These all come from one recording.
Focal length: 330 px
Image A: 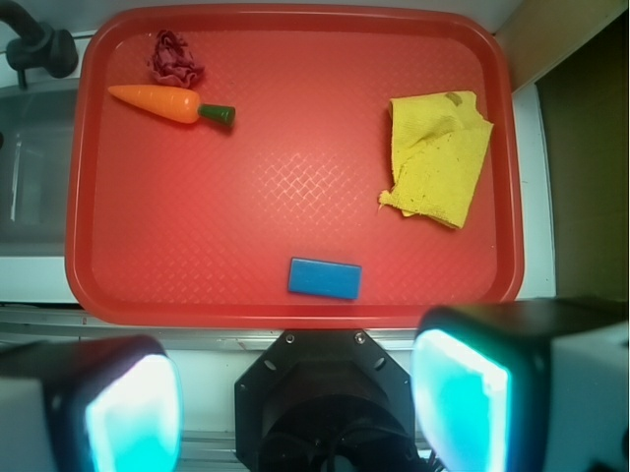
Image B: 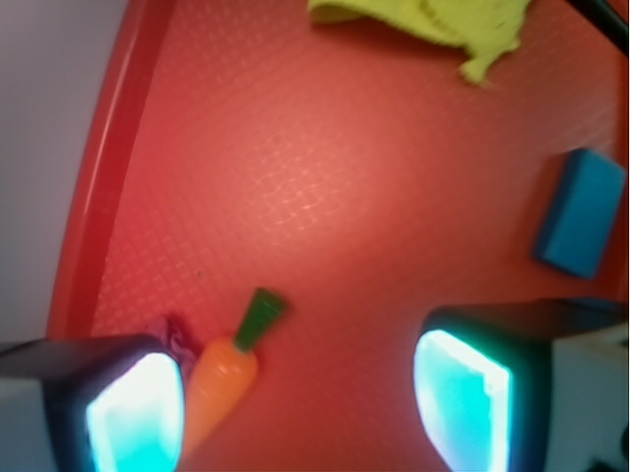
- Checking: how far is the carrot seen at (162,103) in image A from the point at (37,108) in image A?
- about 5.4 inches
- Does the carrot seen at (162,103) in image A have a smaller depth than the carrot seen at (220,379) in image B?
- no
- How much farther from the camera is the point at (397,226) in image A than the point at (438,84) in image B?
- 5.3 inches
